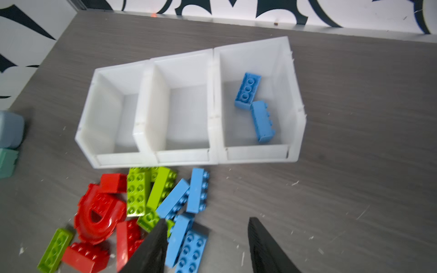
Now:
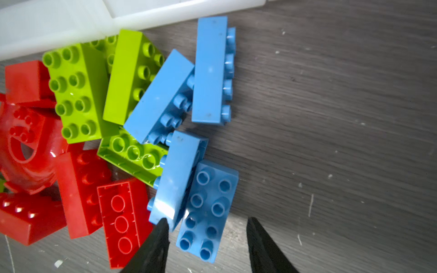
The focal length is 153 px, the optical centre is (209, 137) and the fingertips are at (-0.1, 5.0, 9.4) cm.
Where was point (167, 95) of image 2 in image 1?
[177, 197]
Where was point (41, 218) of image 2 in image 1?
[97, 260]
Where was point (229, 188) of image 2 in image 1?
[201, 245]
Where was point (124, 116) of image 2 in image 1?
[157, 205]
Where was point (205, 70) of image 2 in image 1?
[194, 189]
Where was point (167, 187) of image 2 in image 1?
[172, 243]
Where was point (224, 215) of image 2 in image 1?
[198, 260]
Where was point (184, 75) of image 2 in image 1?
[185, 189]
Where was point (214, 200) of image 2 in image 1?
[193, 252]
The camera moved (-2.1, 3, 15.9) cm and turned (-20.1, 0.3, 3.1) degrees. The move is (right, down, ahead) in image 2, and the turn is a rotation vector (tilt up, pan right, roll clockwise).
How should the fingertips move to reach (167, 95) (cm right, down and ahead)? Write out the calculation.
Same point in image 1: (177, 197)
Lens distortion: small, but non-square pixels can throw off triangulation
Depth by eye ≈ 10.6 cm
Right of the camera ≈ -2.9 cm
Down from the camera ≈ -2.7 cm
From the fingertips = (right, down, depth) - fingertips = (-2.9, -2.7, 10.6) - (-0.1, 5.0, 9.4) = (-2.8, -7.7, 1.2) cm
If I closed now, would that point be between the fingertips? no
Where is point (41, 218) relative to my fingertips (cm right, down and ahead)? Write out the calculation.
Same point in image 1: (97, 260)
Lens distortion: small
With the camera's turn undone = (97, 260) rotated by (20.1, -0.3, -3.1) degrees = (121, 193)
Shift in x = 121 - 41 = 80 px
Pixels from centre = 121 - 209 = -88 px
Depth = (focal length × move right - pixels from centre × move ahead) / shift = (153 × (-2.1) - (-88) × 15.9) / 80 = (-321.3 - (-1399.2)) / 80 = 1077.9 / 80 = 13.5 cm
Right of the camera ≈ -14.8 cm
Down from the camera ≈ 6.8 cm
From the fingertips = (right, down, depth) - fingertips = (-14.8, 6.8, 13.5) - (-0.1, 5.0, 9.4) = (-14.7, 1.8, 4.1) cm
If I closed now, would that point be between the fingertips? no
